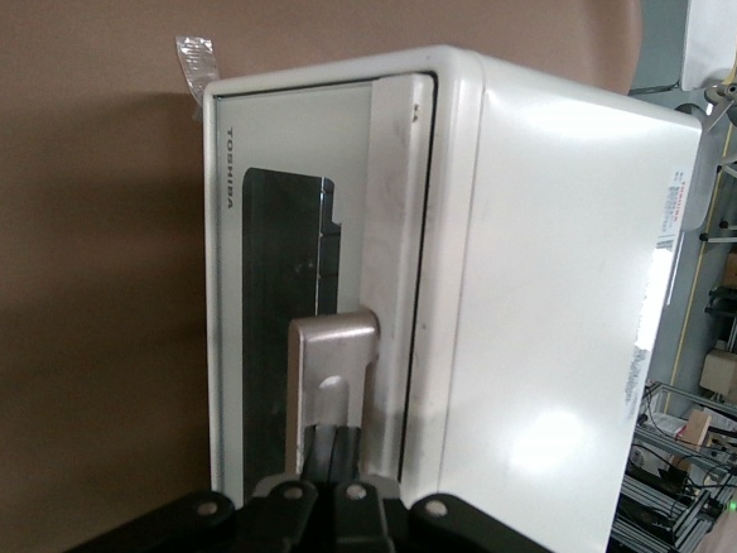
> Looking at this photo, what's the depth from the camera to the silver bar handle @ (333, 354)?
0.151 m.
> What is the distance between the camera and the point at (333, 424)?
0.147 m.
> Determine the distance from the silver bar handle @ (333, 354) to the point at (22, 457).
0.234 m.
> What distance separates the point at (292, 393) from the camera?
0.149 m.
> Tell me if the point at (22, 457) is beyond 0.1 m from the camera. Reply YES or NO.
YES.
